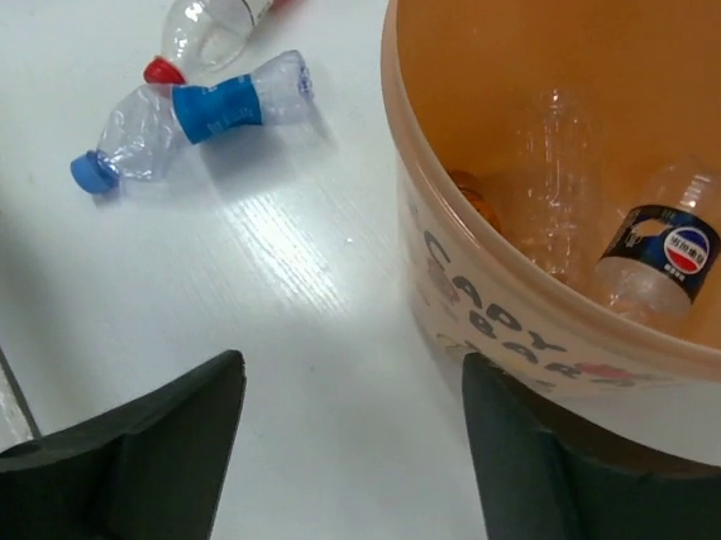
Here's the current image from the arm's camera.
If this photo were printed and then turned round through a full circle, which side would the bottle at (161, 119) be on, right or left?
Left.
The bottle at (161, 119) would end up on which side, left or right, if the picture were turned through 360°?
Left.
